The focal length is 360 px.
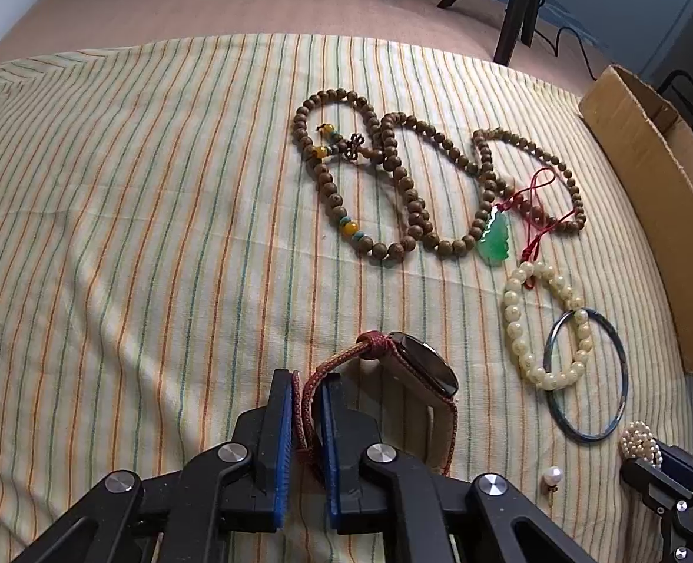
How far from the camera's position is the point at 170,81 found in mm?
180

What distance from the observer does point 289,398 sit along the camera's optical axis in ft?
0.347

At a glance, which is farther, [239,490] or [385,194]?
[385,194]

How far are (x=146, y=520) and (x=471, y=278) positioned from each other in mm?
153

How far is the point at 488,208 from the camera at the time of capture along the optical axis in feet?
0.570

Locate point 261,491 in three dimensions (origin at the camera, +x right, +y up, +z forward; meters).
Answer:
(-0.017, -0.045, 0.067)

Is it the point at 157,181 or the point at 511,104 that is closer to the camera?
the point at 157,181

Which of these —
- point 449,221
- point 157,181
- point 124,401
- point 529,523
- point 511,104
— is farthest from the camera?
point 511,104

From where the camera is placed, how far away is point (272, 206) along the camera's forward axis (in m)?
0.156

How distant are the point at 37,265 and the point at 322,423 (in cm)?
14.3

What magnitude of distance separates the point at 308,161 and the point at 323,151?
0.036 feet

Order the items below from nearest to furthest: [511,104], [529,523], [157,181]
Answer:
[529,523]
[157,181]
[511,104]

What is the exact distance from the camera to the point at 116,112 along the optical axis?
0.163 m

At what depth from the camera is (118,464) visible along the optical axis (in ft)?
0.330

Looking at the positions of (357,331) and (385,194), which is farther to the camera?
(385,194)

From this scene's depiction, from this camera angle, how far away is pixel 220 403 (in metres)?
0.119

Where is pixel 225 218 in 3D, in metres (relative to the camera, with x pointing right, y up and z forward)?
(-0.051, 0.028, 0.149)

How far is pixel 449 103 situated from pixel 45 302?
0.843 ft

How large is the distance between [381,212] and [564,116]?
0.235m

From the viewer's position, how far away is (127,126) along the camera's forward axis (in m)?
0.160

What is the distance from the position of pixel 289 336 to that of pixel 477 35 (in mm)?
374

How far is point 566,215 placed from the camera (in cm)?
19.5

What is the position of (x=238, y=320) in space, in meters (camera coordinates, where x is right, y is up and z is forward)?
(-0.041, -0.015, 0.133)
